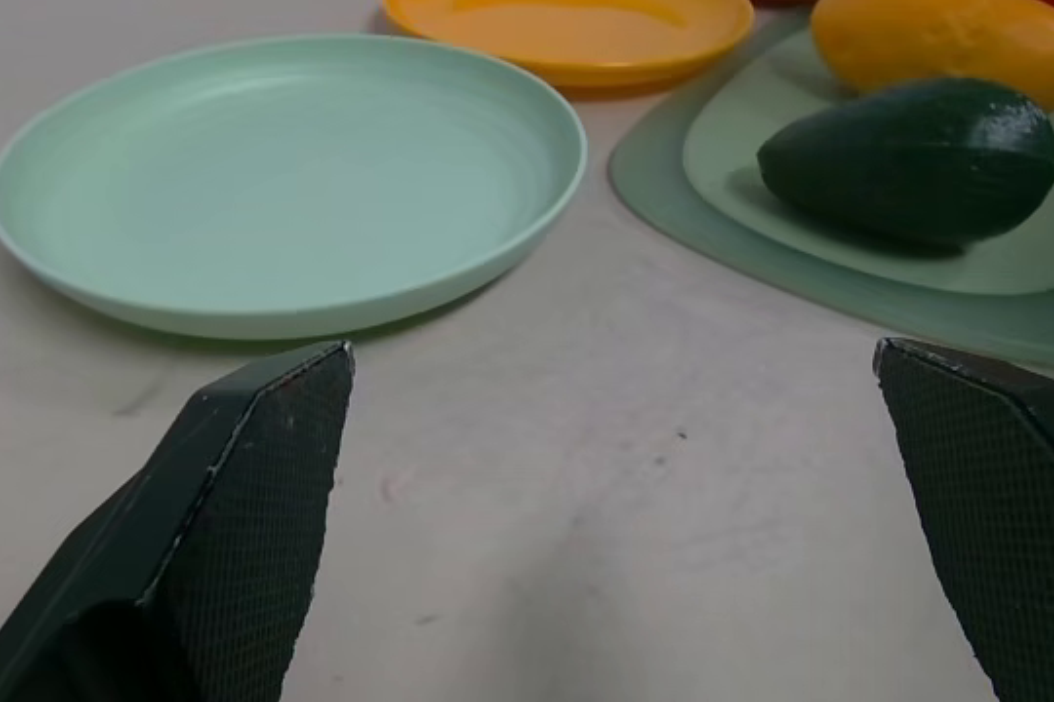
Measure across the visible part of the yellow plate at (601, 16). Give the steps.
True span ≈ 17.6 cm
Endpoints: (389, 16), (752, 16)
Span in the image = 752 - 389 = 363 px
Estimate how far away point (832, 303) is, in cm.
23.3
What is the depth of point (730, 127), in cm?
31.4
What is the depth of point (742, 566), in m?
0.16
